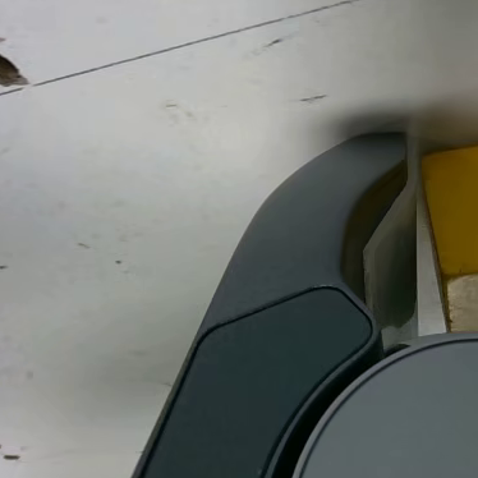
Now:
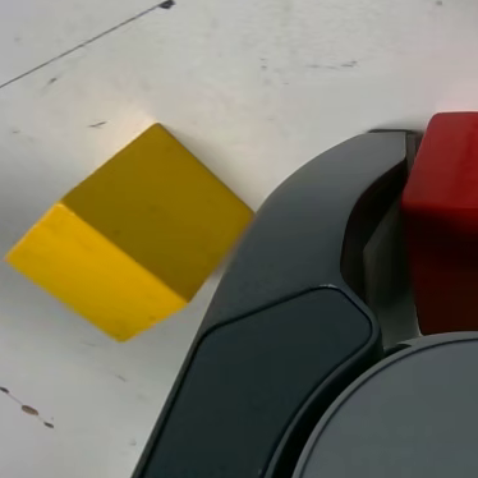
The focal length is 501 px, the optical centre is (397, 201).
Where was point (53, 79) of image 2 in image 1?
[276, 40]
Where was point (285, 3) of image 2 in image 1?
out of view
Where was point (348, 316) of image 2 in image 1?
on the gripper
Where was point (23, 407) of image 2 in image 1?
out of view
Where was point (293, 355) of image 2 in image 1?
on the gripper
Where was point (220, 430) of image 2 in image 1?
on the gripper
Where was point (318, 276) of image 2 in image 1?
on the gripper
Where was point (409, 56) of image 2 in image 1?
out of view
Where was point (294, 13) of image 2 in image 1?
out of view
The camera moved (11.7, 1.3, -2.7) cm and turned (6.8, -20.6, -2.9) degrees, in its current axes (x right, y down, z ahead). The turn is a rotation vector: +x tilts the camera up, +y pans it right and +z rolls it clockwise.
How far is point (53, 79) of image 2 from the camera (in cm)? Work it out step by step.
Match in image 1: (276, 40)
Lens distortion: too large to triangulate
Estimated depth ~ 14.6 cm
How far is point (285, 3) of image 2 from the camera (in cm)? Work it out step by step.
Match in image 1: out of view, so can't triangulate
Estimated depth ~ 11.7 cm
